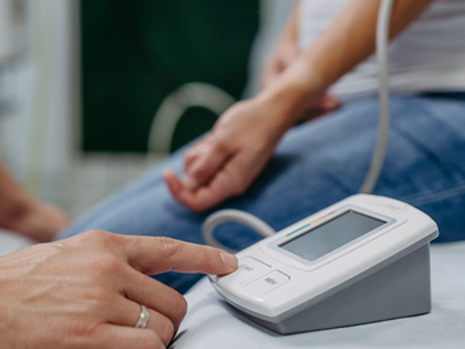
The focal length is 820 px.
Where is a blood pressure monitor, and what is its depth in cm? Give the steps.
Pixel: (336, 269)
Edges: (223, 295), (436, 235)
Size in the image = √((436 - 223)² + (295 - 235)²) = 221 px
Physical size ≈ 13.8 cm
Distance from the camera = focal length · physical size / size in the image = 820 · 13.8 / 221 = 51.2 cm
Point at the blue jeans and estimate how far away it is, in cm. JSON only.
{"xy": [420, 169], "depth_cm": 70.3}
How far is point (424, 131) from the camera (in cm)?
72.0
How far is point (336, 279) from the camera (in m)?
0.49
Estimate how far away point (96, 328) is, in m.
0.48
